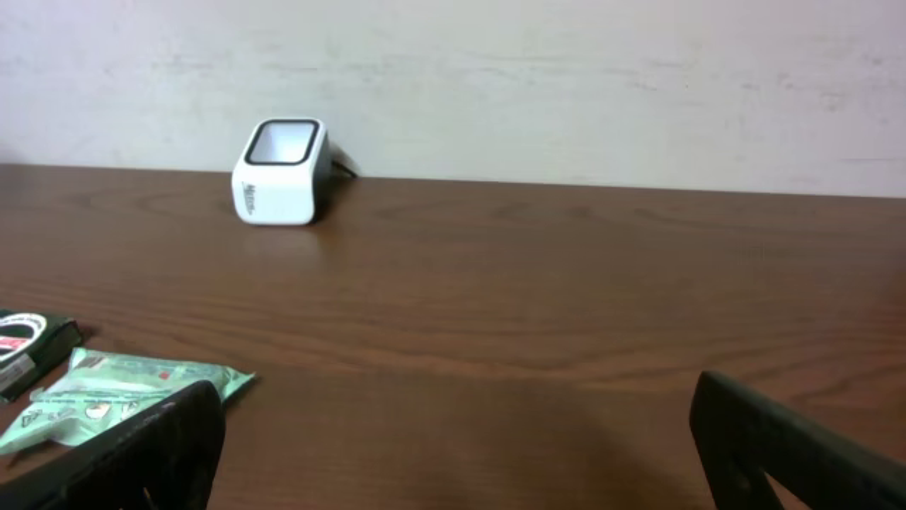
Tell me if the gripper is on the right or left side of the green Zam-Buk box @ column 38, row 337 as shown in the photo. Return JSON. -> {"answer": "right"}
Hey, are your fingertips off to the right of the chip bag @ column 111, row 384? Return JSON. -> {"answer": true}
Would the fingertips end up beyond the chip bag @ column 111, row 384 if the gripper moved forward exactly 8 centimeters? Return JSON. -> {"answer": false}
